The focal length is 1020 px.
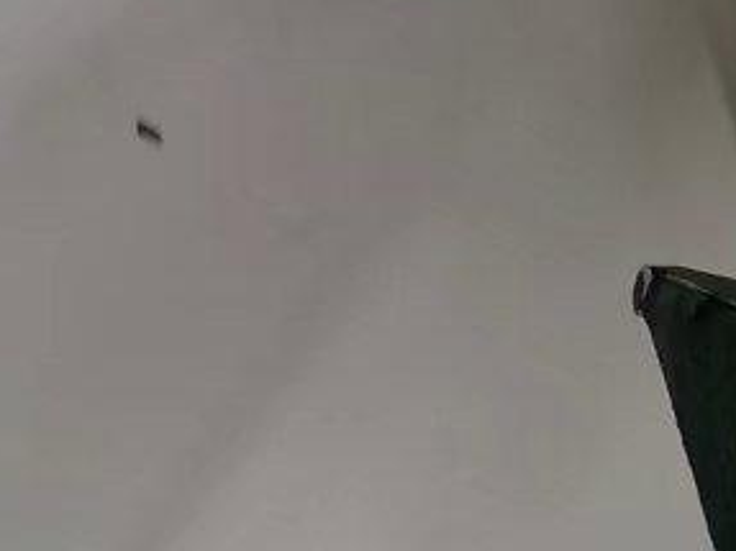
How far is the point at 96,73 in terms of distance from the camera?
0.180 metres

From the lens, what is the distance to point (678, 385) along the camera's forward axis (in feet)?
0.335

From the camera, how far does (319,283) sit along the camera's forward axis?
175 mm

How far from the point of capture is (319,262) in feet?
0.579
